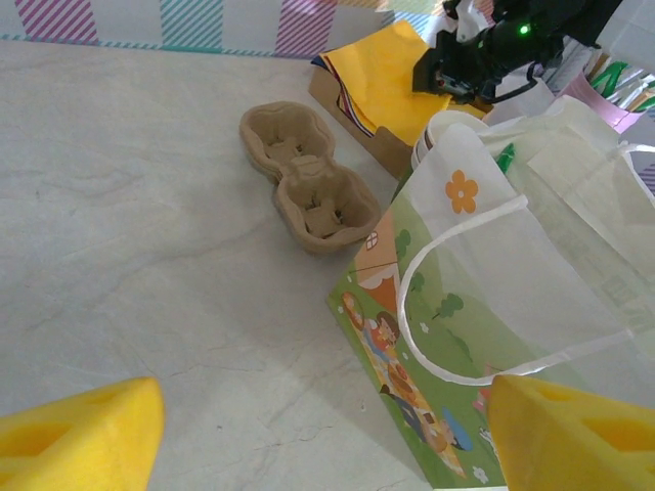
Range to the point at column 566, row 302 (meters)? Around 0.189m.
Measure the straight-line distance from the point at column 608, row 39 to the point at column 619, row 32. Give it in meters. Around 0.009m, point to point.
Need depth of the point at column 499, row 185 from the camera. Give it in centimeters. Depth: 20.7cm.
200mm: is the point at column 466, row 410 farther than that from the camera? yes
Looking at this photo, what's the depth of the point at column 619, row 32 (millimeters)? 346mm or so.
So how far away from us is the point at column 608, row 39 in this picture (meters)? Roughly 0.355m from the viewpoint.
